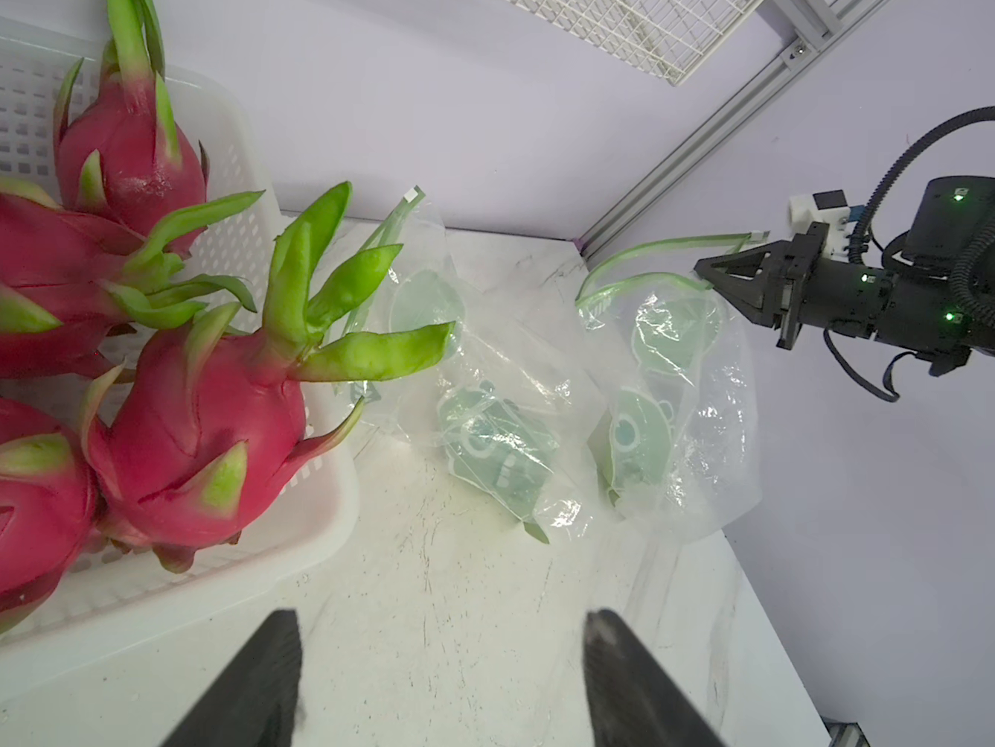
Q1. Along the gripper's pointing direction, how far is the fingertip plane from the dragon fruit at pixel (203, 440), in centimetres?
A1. 13.2 centimetres

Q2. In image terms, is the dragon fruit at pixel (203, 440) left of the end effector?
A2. Yep

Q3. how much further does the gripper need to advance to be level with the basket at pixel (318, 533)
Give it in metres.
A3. 0.147 metres

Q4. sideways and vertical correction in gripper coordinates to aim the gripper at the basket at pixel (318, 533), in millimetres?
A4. 73 millimetres to the left, 122 millimetres down

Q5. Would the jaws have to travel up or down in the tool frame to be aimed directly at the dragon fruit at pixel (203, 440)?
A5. Down

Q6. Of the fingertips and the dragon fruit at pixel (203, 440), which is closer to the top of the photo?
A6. The dragon fruit at pixel (203, 440)

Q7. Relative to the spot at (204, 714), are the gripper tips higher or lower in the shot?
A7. Higher

